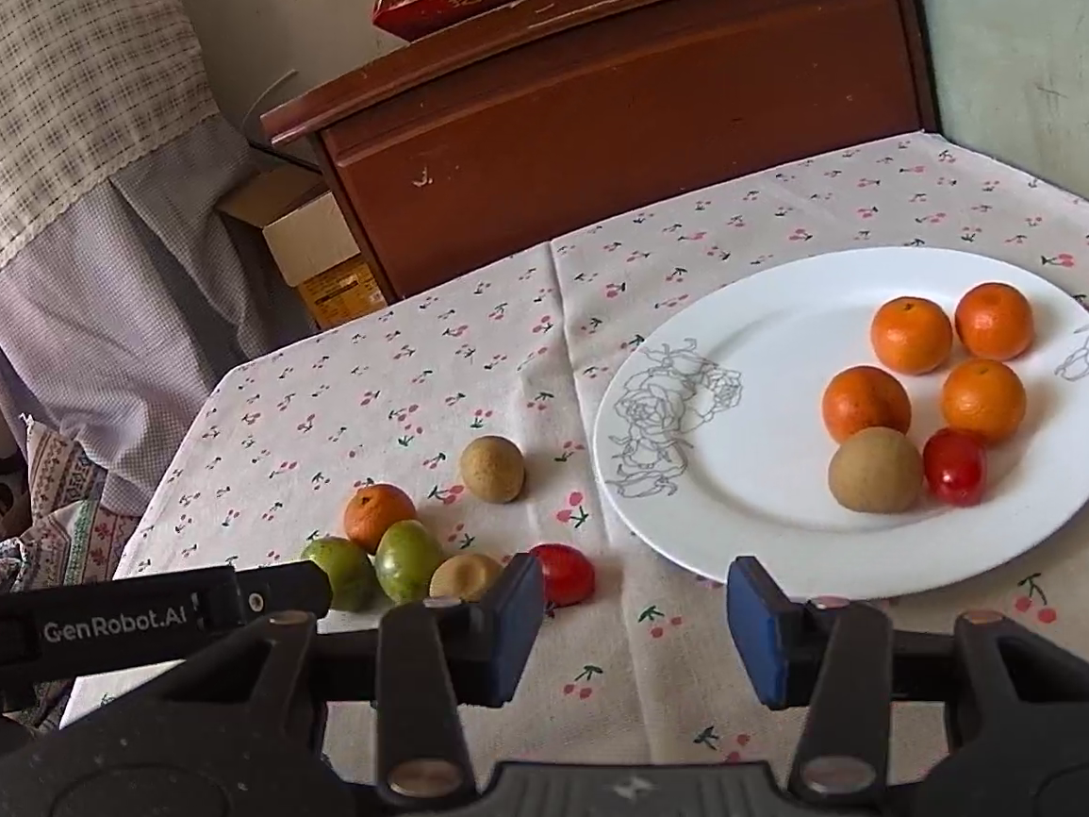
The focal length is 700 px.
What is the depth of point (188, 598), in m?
0.138
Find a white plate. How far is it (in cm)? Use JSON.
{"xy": [711, 441], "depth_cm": 26.9}
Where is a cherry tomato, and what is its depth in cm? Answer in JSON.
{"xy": [951, 455], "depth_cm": 19.9}
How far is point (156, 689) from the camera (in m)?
0.061
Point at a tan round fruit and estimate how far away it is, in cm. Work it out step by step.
Pixel: (878, 468)
Opposite edges: (874, 427), (874, 512)
Size in pixels = 512 - 427 = 85 px
True size: about 2.6 cm
Depth = focal length * true size / size in pixels = 700 * 2.6 / 85 = 21.4 cm
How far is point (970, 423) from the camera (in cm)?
21.2
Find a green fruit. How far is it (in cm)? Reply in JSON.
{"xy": [406, 561], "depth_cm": 24.2}
